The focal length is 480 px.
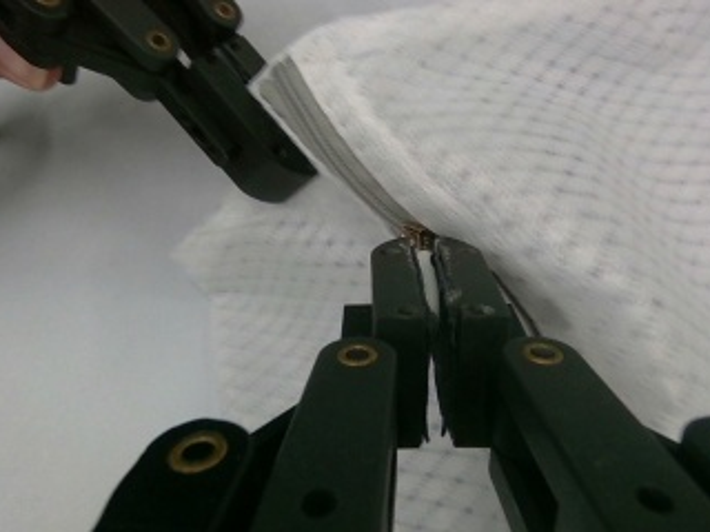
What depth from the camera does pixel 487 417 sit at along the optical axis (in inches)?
3.00

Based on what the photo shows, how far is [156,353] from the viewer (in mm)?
171

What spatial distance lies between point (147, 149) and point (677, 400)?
223mm

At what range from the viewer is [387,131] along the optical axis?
3.88 inches

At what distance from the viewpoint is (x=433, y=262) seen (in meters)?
0.09

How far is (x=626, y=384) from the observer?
0.09 meters

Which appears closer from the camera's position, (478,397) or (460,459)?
(478,397)

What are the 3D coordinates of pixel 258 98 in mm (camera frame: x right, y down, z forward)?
(-26, -46, 134)

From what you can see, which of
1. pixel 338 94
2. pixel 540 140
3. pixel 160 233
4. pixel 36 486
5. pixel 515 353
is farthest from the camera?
pixel 160 233

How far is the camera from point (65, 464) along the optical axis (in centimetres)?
16.5

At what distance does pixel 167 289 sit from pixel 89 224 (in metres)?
0.06

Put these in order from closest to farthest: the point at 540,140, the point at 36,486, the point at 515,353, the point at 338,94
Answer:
the point at 515,353, the point at 338,94, the point at 540,140, the point at 36,486

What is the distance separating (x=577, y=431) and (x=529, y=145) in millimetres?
85

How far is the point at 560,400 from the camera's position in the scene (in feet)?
0.19

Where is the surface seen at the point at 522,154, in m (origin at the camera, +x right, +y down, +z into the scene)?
(0.042, -0.028, 0.118)

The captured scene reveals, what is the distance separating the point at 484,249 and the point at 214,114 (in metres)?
0.08

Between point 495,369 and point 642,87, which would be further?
point 642,87

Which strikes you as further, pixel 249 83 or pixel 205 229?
pixel 205 229

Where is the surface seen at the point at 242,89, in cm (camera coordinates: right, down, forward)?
(-3.1, -4.9, 13.6)

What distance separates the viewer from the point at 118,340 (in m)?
0.18

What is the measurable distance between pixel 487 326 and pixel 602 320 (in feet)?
0.12

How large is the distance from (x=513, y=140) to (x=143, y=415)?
0.14m

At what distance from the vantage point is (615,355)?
0.305ft
